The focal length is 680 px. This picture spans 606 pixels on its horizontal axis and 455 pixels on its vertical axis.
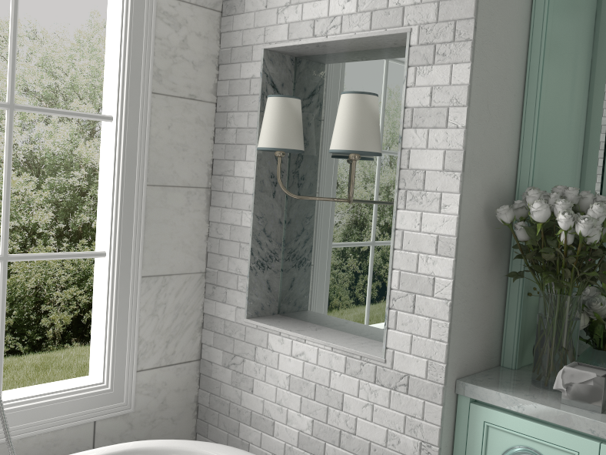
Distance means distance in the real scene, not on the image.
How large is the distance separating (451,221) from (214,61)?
131 cm

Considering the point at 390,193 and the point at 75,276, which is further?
the point at 75,276

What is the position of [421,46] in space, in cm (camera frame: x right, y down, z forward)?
(38, -58, 220)

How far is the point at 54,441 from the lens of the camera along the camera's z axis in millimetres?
2521

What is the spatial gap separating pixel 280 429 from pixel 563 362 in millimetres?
1098

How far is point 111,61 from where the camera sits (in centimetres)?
259

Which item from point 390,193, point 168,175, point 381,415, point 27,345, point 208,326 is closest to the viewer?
point 381,415

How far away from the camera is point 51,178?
7.73 metres

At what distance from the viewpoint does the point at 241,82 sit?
9.16ft

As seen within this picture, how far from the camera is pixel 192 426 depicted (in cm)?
299

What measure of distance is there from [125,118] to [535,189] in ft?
4.94

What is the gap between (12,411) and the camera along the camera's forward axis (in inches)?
94.0

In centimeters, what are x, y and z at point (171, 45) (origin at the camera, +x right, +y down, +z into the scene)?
(-53, -73, 271)

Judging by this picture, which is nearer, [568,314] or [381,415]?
[568,314]

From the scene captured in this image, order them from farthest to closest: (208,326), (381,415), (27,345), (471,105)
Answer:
(27,345)
(208,326)
(381,415)
(471,105)

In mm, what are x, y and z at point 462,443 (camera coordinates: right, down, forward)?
(511, 689, 2197)

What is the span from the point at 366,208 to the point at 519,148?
1.94 feet

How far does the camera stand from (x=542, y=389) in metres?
2.16

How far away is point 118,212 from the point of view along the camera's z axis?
2.61 metres

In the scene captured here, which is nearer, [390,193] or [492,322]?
[492,322]

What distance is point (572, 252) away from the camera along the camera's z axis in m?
2.08

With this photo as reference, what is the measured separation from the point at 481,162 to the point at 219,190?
117 cm

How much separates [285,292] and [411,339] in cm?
78
